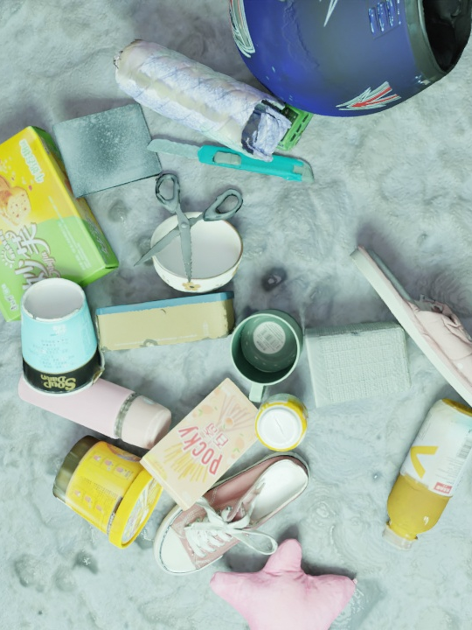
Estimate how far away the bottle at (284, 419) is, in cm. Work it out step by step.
Endpoints: (282, 393), (282, 452)
Real span ≈ 7.2 cm
Span in pixels = 452 - 393 = 59 px
Focal length ≈ 800 px
Distance from the camera = focal length × real span / span in pixels = 800 × 7.2 / 59 = 97.6 cm
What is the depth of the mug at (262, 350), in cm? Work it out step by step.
Endpoints: (261, 310), (260, 402)
Real span ≈ 11.2 cm
Span in pixels = √((261 - 260)² + (402 - 310)²) = 92 px
Distance from the camera = focal length × real span / span in pixels = 800 × 11.2 / 92 = 97.4 cm
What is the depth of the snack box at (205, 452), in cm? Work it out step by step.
Endpoints: (162, 487), (251, 402)
Real span ≈ 15.5 cm
Span in pixels = √((251 - 162)² + (487 - 402)²) = 123 px
Distance from the camera = focal length × real span / span in pixels = 800 × 15.5 / 123 = 100.8 cm
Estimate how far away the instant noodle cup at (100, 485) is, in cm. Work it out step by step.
Endpoints: (67, 454), (148, 519)
Real span ≈ 13.5 cm
Span in pixels = √((148 - 67)² + (519 - 454)²) = 104 px
Distance from the camera = focal length × real span / span in pixels = 800 × 13.5 / 104 = 103.8 cm
